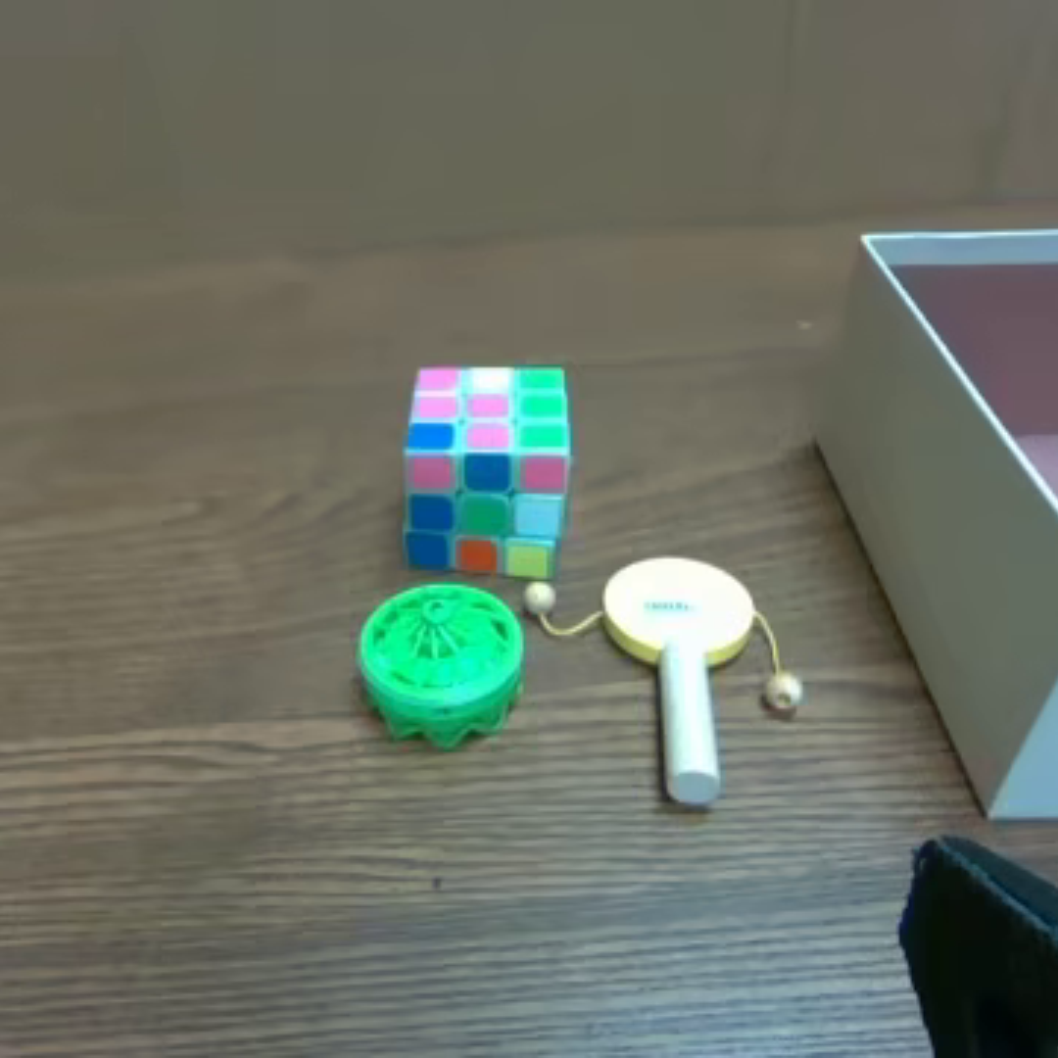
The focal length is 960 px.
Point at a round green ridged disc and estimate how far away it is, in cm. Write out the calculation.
Position in the image: (442, 662)
Edge pixels: (442, 583), (442, 747)
Size in pixels = 747 − 583 = 164 px
Physical size ≈ 5.5 cm
Depth = focal length × physical size / size in pixels = 960 × 5.5 / 164 = 32.2 cm
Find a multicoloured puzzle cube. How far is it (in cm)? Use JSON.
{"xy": [489, 465], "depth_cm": 32.6}
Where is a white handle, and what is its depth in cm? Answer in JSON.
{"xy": [683, 662], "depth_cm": 30.4}
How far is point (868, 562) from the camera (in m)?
0.355
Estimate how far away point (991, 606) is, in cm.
26.4
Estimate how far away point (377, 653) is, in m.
0.301
